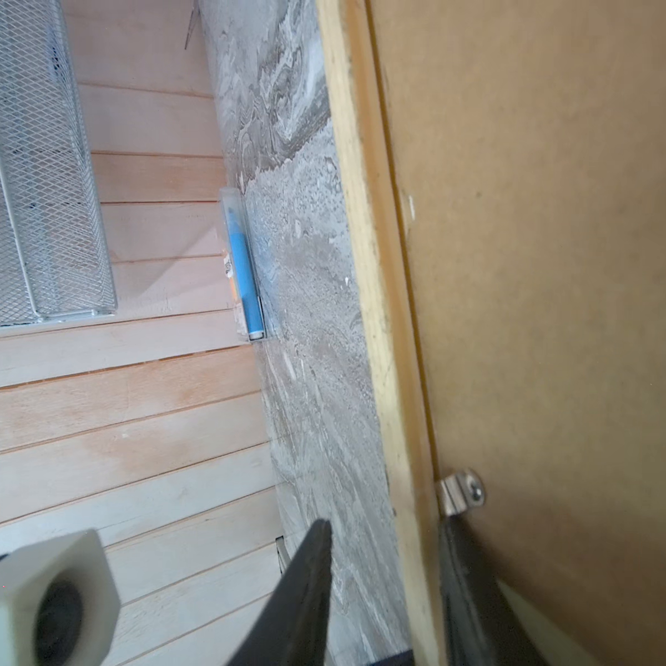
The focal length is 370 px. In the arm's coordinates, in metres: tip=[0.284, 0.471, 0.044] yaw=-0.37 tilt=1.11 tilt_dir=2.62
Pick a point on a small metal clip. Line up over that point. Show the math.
Small metal clip: at (461, 491)
Spot straight below the gripper: (399, 531)
Offset right in the image ≈ 0.012 m
Offset up in the image ≈ 0.017 m
Image right, in the arm's axes = (cos(yaw), sin(yaw)) = (cos(-0.37), sin(-0.37)) = (0.932, -0.362)
Image up, in the arm's axes = (-sin(yaw), cos(yaw)) = (0.362, 0.932)
Move = offset right × image right + offset up × image up = 0.012 × (0.932, -0.362) + 0.017 × (0.362, 0.932) = (0.017, 0.011) m
Goal = tip + move = (0.284, 0.471) + (0.017, 0.011) = (0.301, 0.482) m
Length of the move = √(0.017² + 0.011²) = 0.02025 m
Lined up to begin with (within 0.02 m)? 0.02025 ≥ 0.02, so no
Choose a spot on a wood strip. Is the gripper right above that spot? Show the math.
Wood strip: at (364, 137)
Spot straight below the gripper: (399, 531)
Offset right in the image ≈ -0.021 m
Offset up in the image ≈ 0.090 m
Image right, in the arm's axes = (cos(yaw), sin(yaw)) = (cos(-0.37), sin(-0.37)) = (0.932, -0.362)
Image up, in the arm's axes = (-sin(yaw), cos(yaw)) = (0.362, 0.932)
Move = offset right × image right + offset up × image up = -0.021 × (0.932, -0.362) + 0.090 × (0.362, 0.932) = (0.013, 0.091) m
Goal = tip + move = (0.284, 0.471) + (0.013, 0.091) = (0.297, 0.562) m
Length of the move = √(0.013² + 0.091²) = 0.092 m
Lined up (within 0.02 m)? 0.092 ≥ 0.02, so no
